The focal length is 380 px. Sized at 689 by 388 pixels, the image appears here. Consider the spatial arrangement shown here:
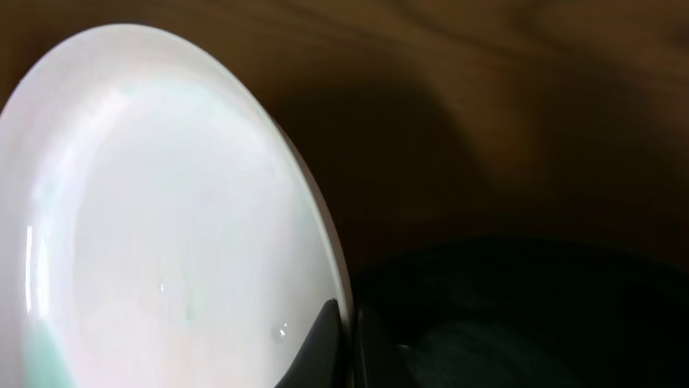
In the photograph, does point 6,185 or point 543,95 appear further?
point 543,95

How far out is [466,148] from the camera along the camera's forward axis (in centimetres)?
24.8

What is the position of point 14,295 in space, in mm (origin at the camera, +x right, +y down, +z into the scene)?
(-130, 40, 148)

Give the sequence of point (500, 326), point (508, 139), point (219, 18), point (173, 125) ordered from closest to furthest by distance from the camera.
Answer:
point (173, 125)
point (500, 326)
point (508, 139)
point (219, 18)

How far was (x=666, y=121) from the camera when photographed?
0.231 m

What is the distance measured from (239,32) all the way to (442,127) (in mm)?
185

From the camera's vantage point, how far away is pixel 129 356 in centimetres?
14.6

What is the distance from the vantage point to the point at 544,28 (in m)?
0.264

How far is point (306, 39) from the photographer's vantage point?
0.297 meters

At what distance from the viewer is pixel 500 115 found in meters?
0.251

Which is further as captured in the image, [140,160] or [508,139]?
[508,139]

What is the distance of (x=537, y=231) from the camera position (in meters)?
0.225

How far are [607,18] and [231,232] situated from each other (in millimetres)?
285

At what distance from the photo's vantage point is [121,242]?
145mm

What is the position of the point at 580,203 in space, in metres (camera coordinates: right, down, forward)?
(0.140, 0.006, 0.226)

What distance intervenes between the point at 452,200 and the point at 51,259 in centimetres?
20.6

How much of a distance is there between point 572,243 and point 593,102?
0.310 ft

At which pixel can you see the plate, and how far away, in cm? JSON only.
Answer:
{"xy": [156, 216], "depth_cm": 14.0}
